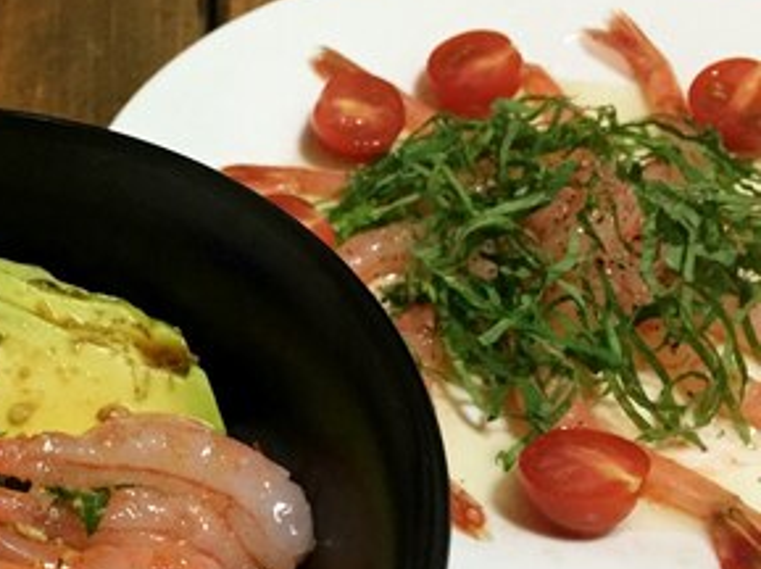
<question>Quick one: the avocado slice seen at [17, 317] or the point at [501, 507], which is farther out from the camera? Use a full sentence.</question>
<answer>Between the point at [501, 507] and the avocado slice seen at [17, 317], the one lying at greater depth is the point at [501, 507].</answer>
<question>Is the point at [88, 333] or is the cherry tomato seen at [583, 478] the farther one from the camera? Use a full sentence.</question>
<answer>Comparing the cherry tomato seen at [583, 478] and the point at [88, 333], the more distant object is the cherry tomato seen at [583, 478].</answer>
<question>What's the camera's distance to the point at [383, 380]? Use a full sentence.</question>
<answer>The point at [383, 380] lies at roughly 32.1 cm from the camera.</answer>
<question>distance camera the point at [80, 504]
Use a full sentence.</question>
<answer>Looking through the camera, the point at [80, 504] is about 32.5 cm away.</answer>
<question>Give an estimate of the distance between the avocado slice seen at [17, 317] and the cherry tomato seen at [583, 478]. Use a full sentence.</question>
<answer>The distance separating the avocado slice seen at [17, 317] and the cherry tomato seen at [583, 478] is roughly 13.1 cm.</answer>
